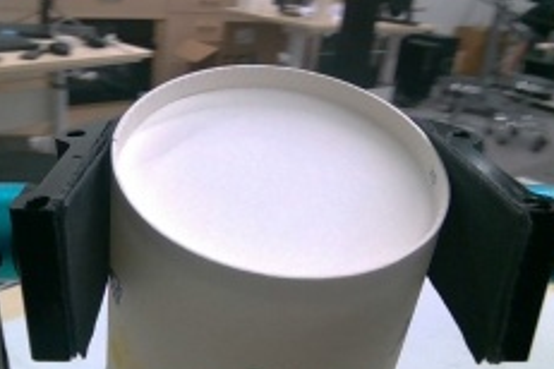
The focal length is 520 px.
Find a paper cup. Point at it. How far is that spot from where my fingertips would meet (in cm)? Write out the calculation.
Where the fingertips would meet: at (260, 184), depth ≈ 11.4 cm
Paper cup: at (281, 190), depth ≈ 8.5 cm
Ahead = object depth − fingertip depth = 8.5 − 11.4 = -2.9 cm
Right of the fingertips ≈ 0.1 cm
Down from the fingertips ≈ -0.1 cm
Straight-line distance = √(ahead² + right² + down²) = √((-2.9)² + 0.1² + (-0.1)²) = 2.9 cm
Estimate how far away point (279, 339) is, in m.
0.07
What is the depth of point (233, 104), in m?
0.10
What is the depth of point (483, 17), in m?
4.61
